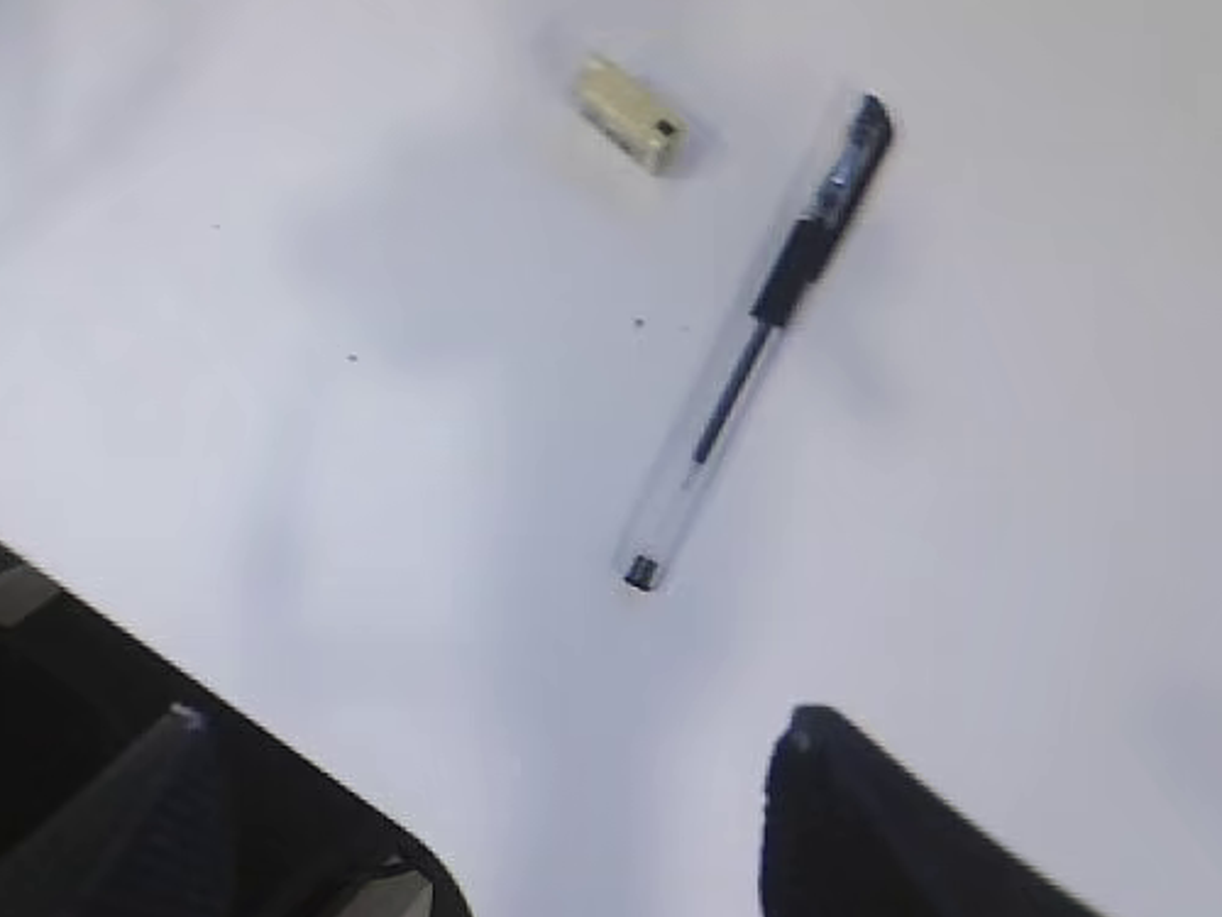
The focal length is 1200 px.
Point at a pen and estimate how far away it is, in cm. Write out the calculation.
Location: (817, 233)
Opposite edges: (629, 584), (883, 107)
Size in pixels = √((883 - 629)² + (584 - 107)²) = 540 px
Actual size ≈ 14.9 cm
Distance = focal length · actual size / size in pixels = 1200 · 14.9 / 540 = 33.1 cm
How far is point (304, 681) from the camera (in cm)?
34.9
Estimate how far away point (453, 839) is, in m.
0.344
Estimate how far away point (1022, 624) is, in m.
0.332
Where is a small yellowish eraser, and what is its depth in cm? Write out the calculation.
Location: (617, 103)
Opposite edges: (582, 71), (673, 153)
Size in pixels = √((673 - 582)² + (153 - 71)²) = 122 px
Actual size ≈ 3.3 cm
Distance = focal length · actual size / size in pixels = 1200 · 3.3 / 122 = 32.5 cm
